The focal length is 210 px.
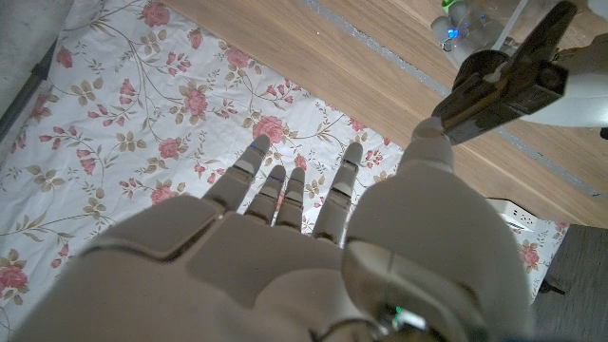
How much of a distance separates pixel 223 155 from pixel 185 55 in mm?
247

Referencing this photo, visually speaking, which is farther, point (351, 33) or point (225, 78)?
point (225, 78)

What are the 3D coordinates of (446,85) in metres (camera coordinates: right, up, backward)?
(0.233, 0.144, -0.357)

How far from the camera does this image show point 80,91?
0.481m

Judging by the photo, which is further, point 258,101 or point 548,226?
point 548,226

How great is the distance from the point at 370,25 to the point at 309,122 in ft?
1.018

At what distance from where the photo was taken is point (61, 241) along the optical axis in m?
0.496

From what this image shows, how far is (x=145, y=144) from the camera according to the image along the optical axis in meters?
0.525

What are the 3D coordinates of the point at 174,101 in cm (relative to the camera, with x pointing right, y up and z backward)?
(-33.7, 18.0, -53.3)

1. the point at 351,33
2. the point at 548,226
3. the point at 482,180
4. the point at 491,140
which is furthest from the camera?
the point at 548,226

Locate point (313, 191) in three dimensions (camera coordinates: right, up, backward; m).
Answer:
(0.015, -0.035, -0.613)

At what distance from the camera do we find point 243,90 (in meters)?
0.565

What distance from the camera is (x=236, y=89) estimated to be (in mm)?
561

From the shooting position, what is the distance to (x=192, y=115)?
54.3 centimetres

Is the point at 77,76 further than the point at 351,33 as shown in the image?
Yes

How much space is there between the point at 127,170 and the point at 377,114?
0.636 m

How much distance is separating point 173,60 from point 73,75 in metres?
0.206

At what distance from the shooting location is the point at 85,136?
49.3cm

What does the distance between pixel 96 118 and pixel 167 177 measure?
0.637 feet

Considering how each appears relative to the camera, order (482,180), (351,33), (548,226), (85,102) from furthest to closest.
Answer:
(548,226) → (482,180) → (85,102) → (351,33)

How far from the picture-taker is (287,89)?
0.586 metres

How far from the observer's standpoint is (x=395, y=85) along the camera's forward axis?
1.346 feet

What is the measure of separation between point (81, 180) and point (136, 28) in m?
0.358
